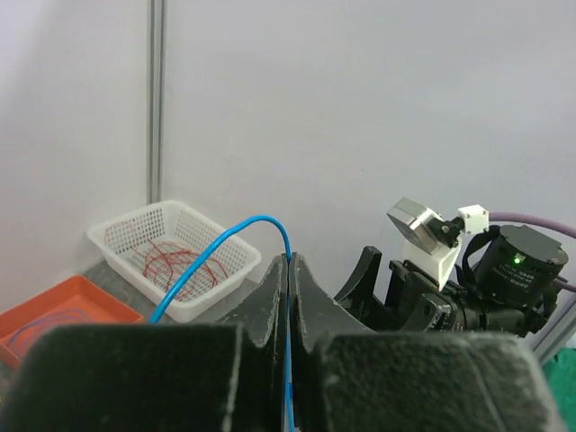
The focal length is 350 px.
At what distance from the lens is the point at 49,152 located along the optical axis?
2.195 feet

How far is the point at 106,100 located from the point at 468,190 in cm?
76.8

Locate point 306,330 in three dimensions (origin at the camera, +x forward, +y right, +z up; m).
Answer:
(0.071, 0.003, -0.023)

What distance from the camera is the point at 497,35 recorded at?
574 mm

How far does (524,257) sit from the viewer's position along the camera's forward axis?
0.297m

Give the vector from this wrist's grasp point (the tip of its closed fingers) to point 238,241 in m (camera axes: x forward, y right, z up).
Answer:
(0.746, -0.138, -0.043)

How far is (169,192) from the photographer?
0.981 meters

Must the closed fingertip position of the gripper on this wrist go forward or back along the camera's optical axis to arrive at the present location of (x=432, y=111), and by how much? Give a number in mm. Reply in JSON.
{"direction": "forward", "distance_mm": 507}

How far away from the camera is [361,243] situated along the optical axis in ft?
2.704

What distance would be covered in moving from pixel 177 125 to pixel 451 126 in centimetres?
62.8

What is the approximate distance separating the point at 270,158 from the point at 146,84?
1.128 ft

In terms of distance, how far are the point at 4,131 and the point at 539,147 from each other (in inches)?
36.10

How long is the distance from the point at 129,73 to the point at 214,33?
209 millimetres

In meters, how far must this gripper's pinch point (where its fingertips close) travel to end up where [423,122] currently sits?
0.611

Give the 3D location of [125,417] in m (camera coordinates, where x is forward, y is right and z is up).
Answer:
(0.028, -0.014, -0.016)

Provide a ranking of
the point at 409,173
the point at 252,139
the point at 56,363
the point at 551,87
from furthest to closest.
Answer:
the point at 252,139 → the point at 409,173 → the point at 551,87 → the point at 56,363

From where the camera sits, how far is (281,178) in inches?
32.78

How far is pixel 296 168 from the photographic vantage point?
0.807m

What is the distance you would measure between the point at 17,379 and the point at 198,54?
860 mm

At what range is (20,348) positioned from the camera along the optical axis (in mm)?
642

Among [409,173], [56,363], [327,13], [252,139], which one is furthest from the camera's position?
[252,139]

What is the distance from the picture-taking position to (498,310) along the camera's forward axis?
32.2 centimetres

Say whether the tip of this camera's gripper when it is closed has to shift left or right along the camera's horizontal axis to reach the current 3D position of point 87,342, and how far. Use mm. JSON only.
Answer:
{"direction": "left", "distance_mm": 17}

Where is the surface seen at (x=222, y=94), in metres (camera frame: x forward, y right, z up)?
(0.799, -0.160, 0.280)

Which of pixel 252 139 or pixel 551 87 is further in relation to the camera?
pixel 252 139

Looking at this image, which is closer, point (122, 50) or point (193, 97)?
point (122, 50)
